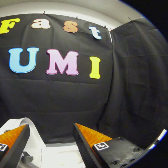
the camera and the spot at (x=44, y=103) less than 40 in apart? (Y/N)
Y.
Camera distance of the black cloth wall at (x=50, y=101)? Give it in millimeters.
824 mm.
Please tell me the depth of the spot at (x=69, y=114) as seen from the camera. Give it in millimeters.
That's 944 mm.
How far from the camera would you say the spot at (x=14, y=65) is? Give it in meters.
Around 0.652 m.
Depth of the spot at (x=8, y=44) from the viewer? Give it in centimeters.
60.8 cm, roughly.
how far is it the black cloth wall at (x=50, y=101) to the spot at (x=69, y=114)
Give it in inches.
Close to 11.2 in.
